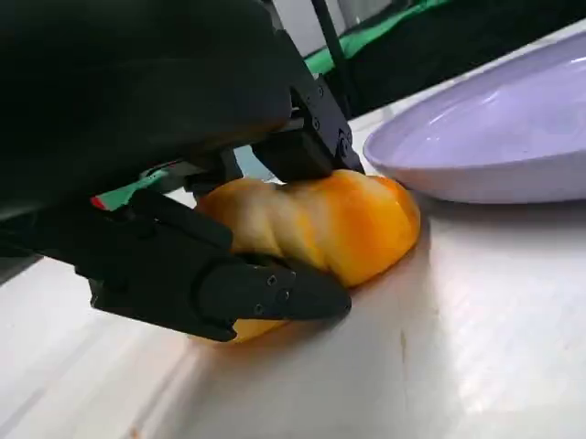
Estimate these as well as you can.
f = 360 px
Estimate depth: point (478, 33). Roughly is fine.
It's roughly 25 inches from the lens.

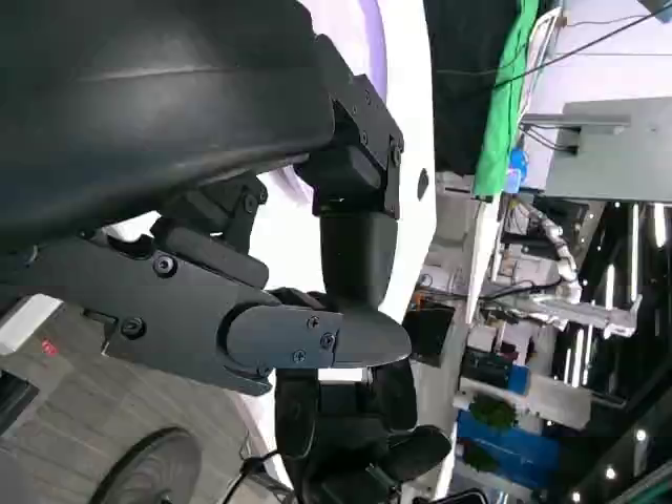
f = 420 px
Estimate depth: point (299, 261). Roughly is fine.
It's roughly 15 inches from the lens.

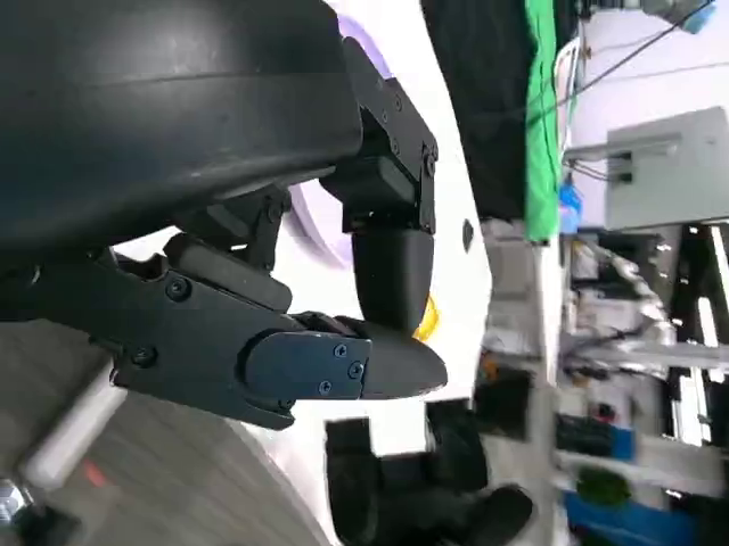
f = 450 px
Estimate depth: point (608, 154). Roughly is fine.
It's roughly 57 inches from the lens.

